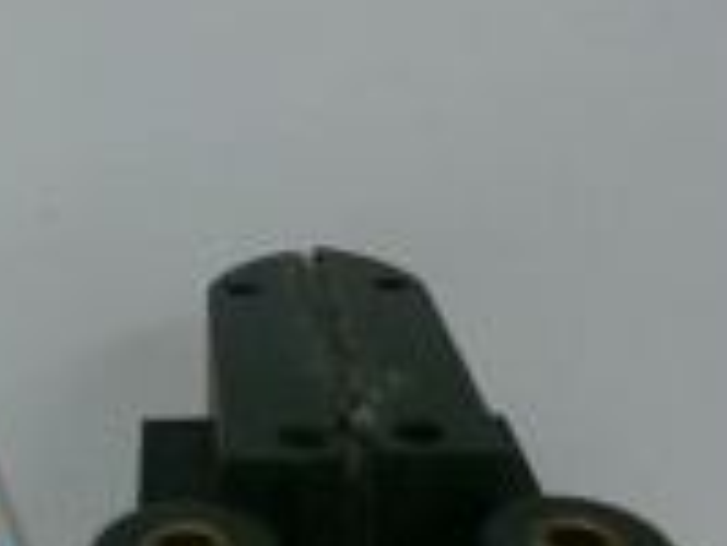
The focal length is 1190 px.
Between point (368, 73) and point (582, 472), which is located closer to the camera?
point (582, 472)

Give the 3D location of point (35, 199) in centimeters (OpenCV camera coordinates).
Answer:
(-3.8, -0.9, 13.5)

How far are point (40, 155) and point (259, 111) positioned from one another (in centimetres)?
2.7

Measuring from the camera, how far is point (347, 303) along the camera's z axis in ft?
0.308

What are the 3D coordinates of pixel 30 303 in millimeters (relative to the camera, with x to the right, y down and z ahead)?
(-35, 3, 122)

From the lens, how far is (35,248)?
12.9 centimetres

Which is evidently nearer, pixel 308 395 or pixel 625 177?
pixel 308 395

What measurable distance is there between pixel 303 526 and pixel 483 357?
0.109 ft

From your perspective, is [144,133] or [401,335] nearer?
[401,335]

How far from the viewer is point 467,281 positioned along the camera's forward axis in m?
0.113

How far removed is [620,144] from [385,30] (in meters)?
0.039

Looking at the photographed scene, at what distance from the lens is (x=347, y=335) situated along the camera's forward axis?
89 millimetres

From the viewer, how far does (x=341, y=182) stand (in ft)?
0.420

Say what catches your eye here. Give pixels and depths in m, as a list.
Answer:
- white lid [582, 30]: 0.159 m

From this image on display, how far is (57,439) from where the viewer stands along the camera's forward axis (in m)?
0.106

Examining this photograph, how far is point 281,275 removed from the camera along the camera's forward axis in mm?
98

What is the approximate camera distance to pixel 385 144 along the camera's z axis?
5.33 inches

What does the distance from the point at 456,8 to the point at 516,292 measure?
6.5cm
